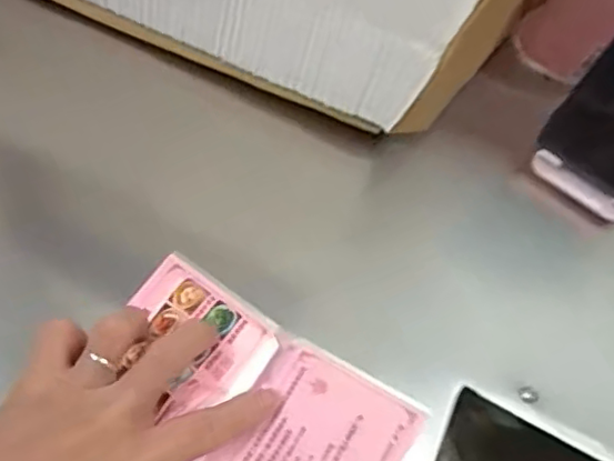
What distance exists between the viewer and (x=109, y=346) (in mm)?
289

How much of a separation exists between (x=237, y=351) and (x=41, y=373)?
10.3cm

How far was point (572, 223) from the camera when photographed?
0.471m

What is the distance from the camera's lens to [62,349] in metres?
0.296

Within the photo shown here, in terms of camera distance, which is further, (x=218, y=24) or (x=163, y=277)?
(x=218, y=24)

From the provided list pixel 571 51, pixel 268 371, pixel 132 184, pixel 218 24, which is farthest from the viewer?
pixel 132 184

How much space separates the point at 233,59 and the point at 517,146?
20.0 centimetres

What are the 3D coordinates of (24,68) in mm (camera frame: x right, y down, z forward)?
(-247, -143, 536)

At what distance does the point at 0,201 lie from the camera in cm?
68.5

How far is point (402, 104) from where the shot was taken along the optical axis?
418mm

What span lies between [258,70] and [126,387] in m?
0.237

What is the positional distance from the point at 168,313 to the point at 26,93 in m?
0.334

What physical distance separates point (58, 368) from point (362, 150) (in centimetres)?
26.7

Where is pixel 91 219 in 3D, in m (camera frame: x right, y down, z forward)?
(-0.254, -0.013, 0.735)

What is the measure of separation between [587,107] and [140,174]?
44.5cm

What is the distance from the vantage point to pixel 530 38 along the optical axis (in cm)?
49.7

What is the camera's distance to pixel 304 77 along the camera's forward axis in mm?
432

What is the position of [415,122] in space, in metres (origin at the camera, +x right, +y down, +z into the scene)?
(0.066, -0.069, 0.436)

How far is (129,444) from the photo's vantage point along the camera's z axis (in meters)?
0.283

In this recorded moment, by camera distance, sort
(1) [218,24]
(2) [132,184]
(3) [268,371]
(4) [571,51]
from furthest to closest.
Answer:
(2) [132,184] > (4) [571,51] > (1) [218,24] > (3) [268,371]

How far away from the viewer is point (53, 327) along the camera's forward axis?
300 millimetres

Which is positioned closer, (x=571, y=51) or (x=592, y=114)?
(x=592, y=114)
